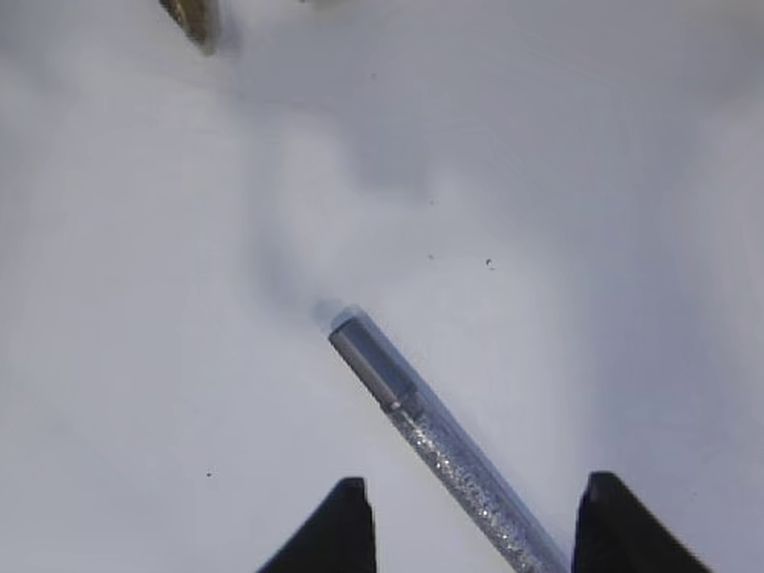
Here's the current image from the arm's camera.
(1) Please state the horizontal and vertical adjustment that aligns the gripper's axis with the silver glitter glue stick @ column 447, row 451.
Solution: Left: 0.6 cm / down: 6.6 cm
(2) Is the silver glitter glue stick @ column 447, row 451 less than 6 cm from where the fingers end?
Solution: No
